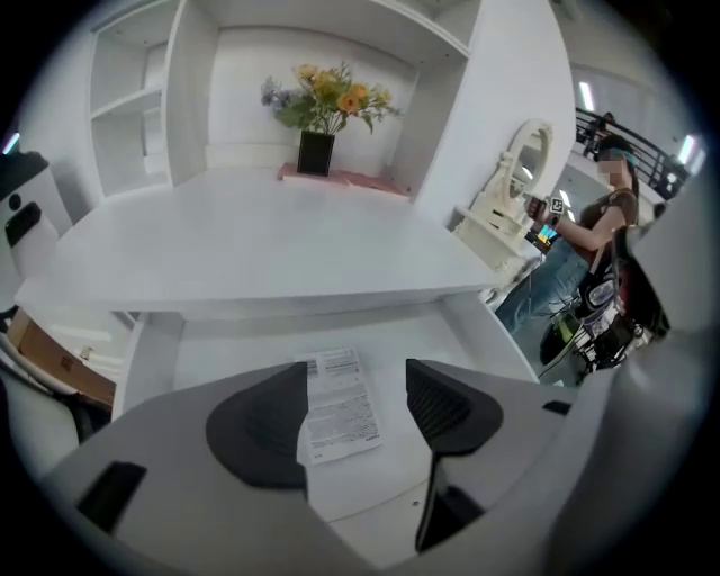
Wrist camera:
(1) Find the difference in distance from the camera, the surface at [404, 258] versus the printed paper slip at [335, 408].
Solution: about 75mm
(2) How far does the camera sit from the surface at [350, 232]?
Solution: about 267mm
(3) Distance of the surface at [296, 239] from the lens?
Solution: about 217mm
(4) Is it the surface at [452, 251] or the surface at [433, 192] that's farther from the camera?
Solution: the surface at [433, 192]
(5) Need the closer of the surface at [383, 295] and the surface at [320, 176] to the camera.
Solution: the surface at [383, 295]
